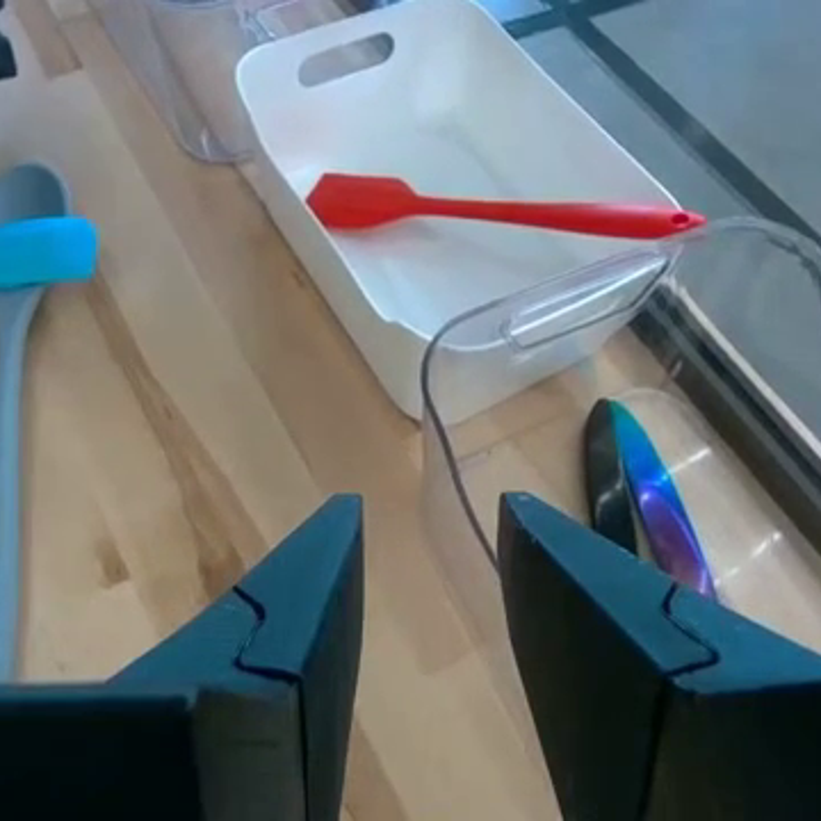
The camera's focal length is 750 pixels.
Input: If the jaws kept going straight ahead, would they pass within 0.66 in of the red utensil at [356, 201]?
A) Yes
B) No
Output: B)
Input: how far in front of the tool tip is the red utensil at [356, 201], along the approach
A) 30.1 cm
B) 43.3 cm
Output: A)
